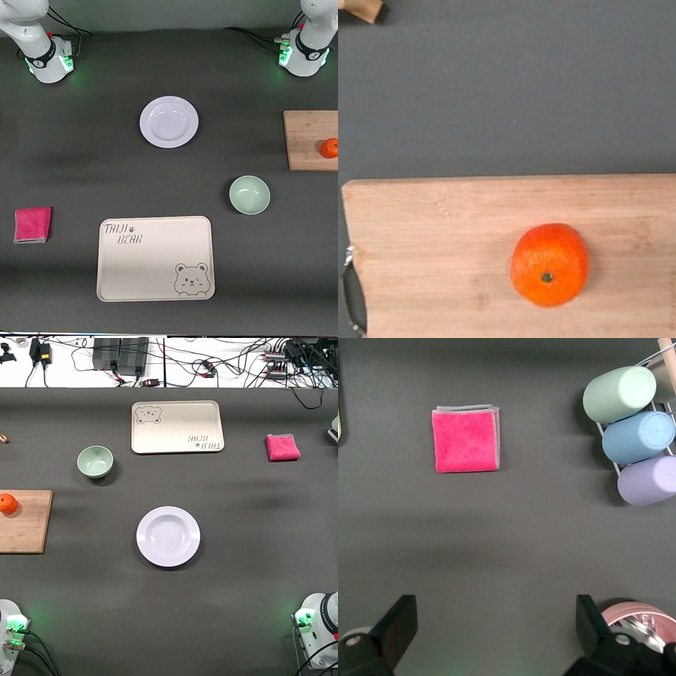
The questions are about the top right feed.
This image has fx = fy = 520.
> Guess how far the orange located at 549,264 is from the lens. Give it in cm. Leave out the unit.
42.2
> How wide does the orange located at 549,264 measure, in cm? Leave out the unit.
6.6
